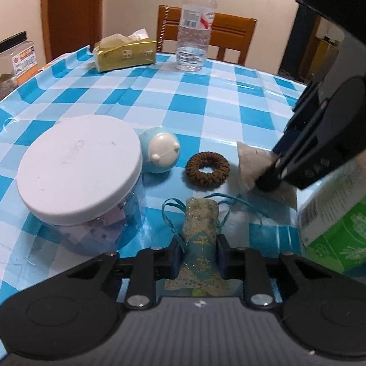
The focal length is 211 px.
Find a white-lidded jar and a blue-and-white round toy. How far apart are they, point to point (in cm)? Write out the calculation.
White-lidded jar: pixel (80, 171), depth ≈ 11.5 cm
Blue-and-white round toy: pixel (162, 153), depth ≈ 18.3 cm
Gap in the image plane ≈ 4.5 cm
Depth gap = 18.3 - 11.5 = 6.8 cm
Straight-line distance = sqrt(gap in the image plane^2 + depth gap^2) = sqrt(4.5^2 + 6.8^2) = 8.2 cm
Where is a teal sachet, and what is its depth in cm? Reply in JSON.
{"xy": [201, 225], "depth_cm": 14.0}
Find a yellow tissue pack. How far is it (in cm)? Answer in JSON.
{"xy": [125, 55], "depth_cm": 35.6}
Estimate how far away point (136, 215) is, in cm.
15.7
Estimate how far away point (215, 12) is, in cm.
30.4
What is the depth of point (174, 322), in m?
0.049
